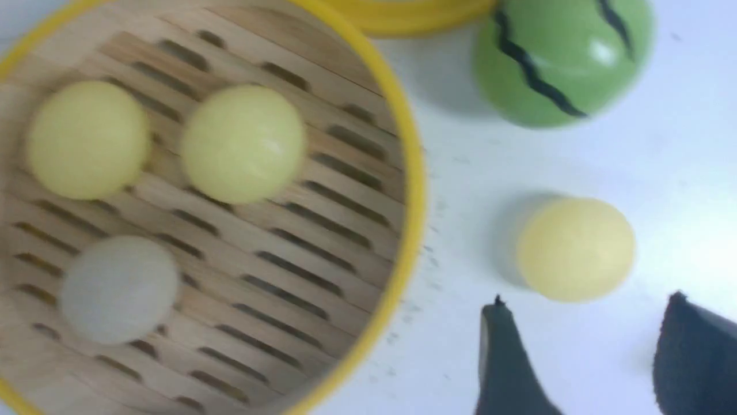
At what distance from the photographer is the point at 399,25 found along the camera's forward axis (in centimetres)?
27.3

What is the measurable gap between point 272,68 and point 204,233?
0.296 ft

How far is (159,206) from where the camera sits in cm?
26.8

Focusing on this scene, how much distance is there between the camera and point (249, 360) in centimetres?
26.2

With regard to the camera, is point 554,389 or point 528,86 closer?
point 528,86

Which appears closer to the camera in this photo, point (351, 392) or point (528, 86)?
point (528, 86)

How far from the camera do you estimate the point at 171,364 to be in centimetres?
26.2

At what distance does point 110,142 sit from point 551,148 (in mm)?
215

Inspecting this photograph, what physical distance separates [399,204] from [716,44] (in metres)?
0.185

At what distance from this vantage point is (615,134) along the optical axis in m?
0.276

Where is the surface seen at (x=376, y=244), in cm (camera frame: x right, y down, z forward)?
(-0.1, 1.4, 25.8)

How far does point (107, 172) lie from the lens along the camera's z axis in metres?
0.230

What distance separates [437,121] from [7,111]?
204mm

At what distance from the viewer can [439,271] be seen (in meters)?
0.287

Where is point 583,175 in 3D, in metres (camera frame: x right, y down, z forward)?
(0.108, -0.022, 0.278)

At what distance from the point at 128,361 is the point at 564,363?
22.5 centimetres

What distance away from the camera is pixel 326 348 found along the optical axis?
0.855 feet

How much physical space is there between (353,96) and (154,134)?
0.103 metres

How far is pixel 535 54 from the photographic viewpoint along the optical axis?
224mm

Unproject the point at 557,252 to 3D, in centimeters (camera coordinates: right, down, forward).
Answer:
(9.1, 1.8, 27.0)
